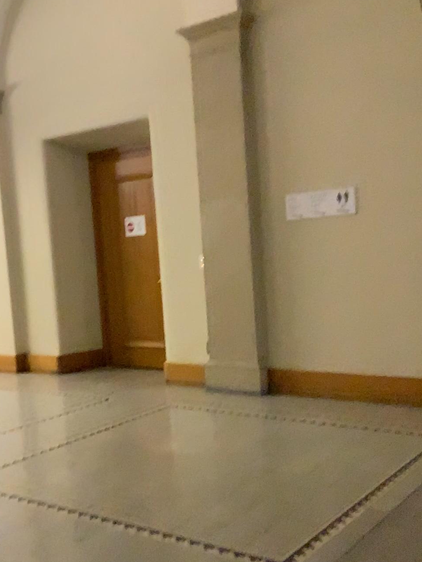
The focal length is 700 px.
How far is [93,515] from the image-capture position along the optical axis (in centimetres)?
350

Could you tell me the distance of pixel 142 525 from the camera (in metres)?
3.36

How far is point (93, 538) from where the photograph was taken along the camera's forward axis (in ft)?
10.6

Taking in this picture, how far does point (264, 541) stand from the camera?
3.14 meters

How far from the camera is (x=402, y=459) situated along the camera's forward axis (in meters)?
4.13

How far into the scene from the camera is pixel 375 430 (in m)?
4.92

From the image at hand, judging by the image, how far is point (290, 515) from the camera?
3.44 m

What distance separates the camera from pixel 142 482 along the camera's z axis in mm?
3949

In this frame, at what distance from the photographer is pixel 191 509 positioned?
3.55 m
